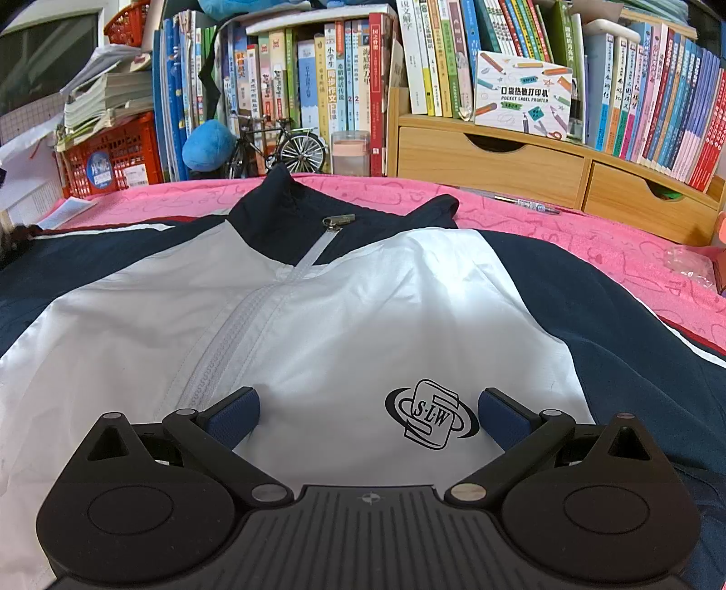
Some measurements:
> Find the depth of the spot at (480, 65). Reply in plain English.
Depth: 288 millimeters.
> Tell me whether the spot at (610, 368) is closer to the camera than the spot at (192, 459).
nope
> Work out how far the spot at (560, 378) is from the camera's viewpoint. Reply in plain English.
The spot at (560, 378) sits about 145 millimeters away.
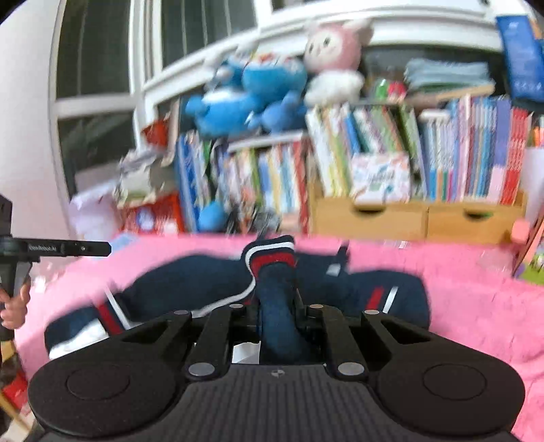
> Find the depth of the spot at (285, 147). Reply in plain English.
Depth: 561 millimeters.
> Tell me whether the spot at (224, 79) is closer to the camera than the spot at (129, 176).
yep
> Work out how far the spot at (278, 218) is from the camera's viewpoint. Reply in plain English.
The spot at (278, 218) sits about 628 millimeters away.
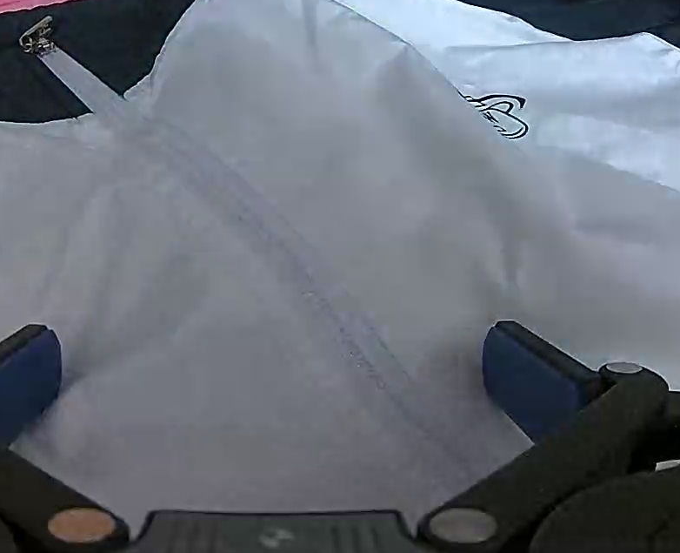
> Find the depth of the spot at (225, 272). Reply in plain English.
Depth: 164 millimeters.
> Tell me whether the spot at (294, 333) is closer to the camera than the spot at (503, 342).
nope
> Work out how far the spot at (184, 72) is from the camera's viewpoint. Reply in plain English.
The spot at (184, 72) sits about 224 millimeters away.
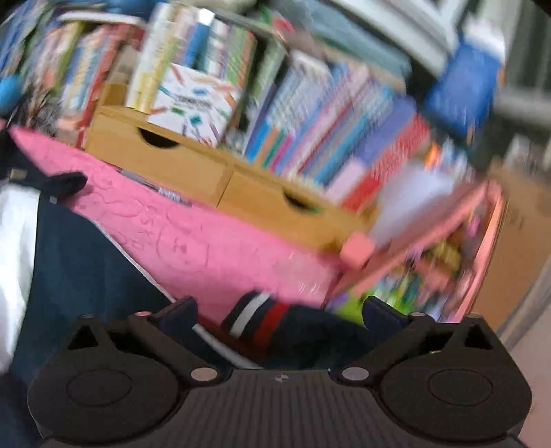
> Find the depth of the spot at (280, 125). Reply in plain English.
Depth: 352 millimeters.
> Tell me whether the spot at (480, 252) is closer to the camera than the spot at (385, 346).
nope
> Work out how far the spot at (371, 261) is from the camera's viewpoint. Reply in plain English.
The spot at (371, 261) sits about 290 millimeters away.
